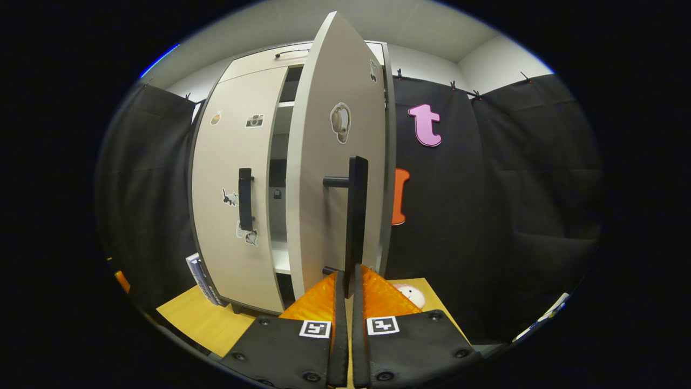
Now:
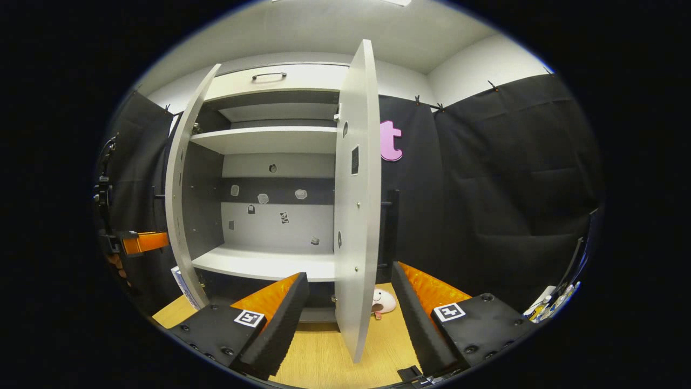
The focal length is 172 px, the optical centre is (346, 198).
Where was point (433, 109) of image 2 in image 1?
[469, 96]
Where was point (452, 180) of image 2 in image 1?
[492, 172]
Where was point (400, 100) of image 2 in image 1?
[435, 85]
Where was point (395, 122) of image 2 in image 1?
[432, 106]
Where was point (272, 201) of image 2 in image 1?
hidden
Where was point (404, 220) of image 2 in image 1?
[442, 212]
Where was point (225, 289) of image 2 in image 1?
hidden
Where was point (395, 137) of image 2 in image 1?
[433, 121]
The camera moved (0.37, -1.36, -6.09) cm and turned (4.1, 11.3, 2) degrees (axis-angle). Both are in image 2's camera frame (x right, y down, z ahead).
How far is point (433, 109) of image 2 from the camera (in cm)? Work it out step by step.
Same point in image 1: (469, 96)
Lens distortion: too large to triangulate
Estimated depth ~ 98.0 cm
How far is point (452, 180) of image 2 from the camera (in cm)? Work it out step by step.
Same point in image 1: (492, 172)
Lens distortion: too large to triangulate
Estimated depth ~ 90.2 cm
